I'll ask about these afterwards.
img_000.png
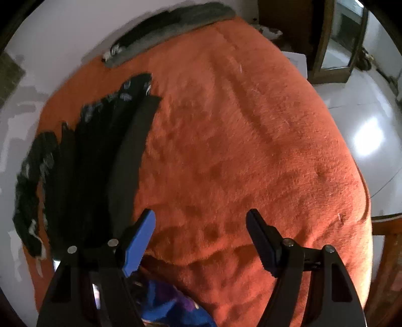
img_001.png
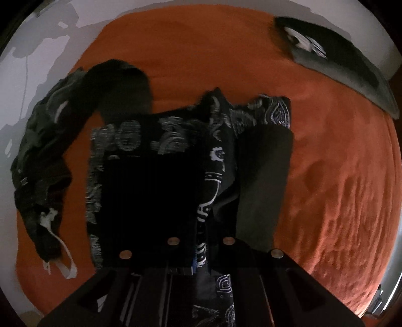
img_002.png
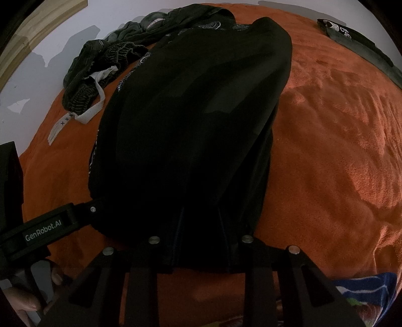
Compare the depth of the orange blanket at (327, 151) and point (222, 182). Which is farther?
orange blanket at (327, 151)

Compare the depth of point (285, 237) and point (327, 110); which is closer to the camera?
point (285, 237)

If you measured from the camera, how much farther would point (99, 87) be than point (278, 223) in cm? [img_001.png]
3.6

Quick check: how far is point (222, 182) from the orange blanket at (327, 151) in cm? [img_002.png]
13.9

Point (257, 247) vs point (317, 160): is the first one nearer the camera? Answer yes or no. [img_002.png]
yes

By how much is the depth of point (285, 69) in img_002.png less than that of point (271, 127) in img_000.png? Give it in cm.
10.6

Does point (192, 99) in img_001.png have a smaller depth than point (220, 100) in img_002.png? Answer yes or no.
no

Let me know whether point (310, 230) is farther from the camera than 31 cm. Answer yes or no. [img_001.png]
no

